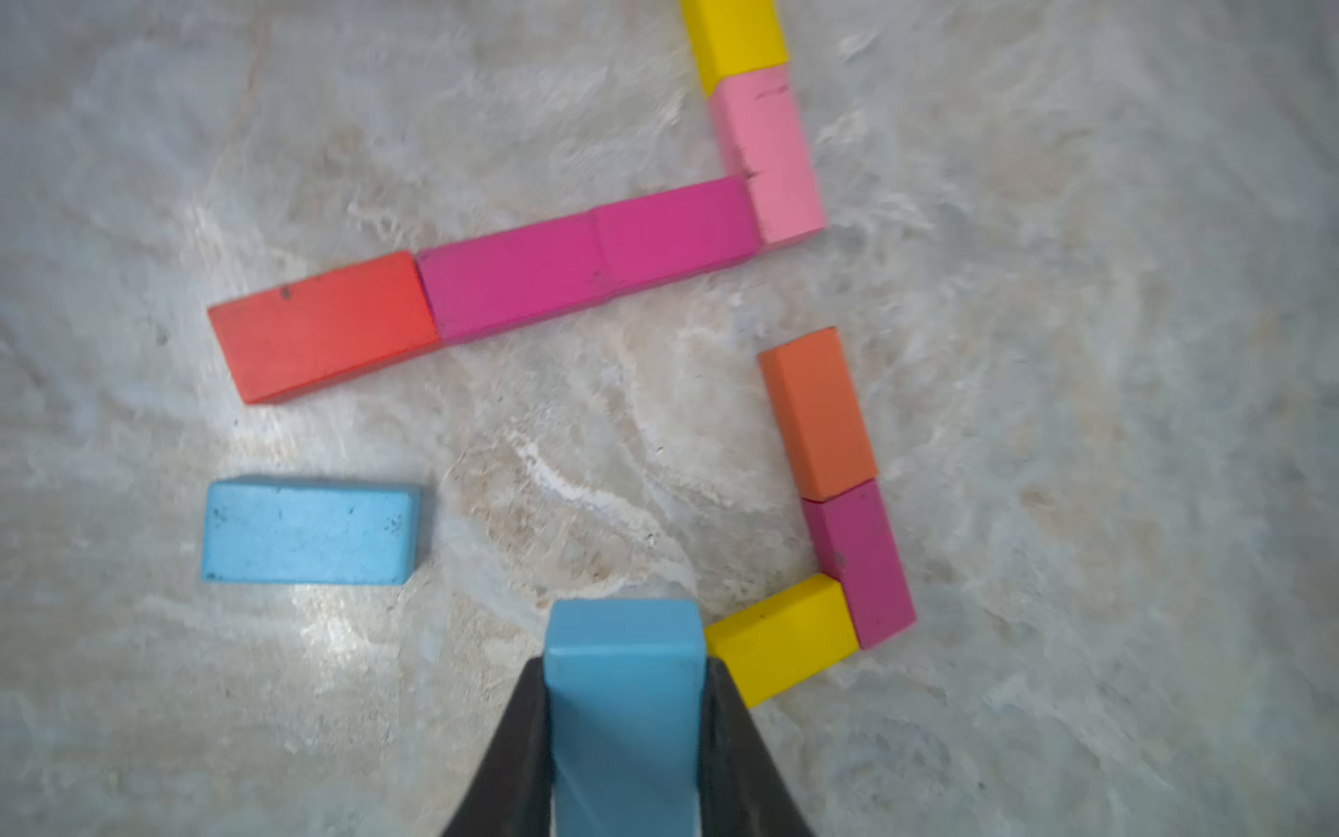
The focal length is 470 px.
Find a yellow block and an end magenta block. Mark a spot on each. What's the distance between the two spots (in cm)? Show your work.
Yellow block: pixel (792, 635), depth ≈ 18.3 cm
End magenta block: pixel (848, 521), depth ≈ 18.8 cm
Gap across the image ≈ 4.7 cm
Depth gap = 18.8 − 18.3 = 0.5 cm
Straight-line distance = √(gap across the image² + depth gap²) = √(4.7² + 0.5²) = 4.7 cm
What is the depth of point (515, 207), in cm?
17.2
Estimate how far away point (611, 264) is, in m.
0.165
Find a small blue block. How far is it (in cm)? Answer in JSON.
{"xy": [286, 530], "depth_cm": 14.4}
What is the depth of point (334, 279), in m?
0.145
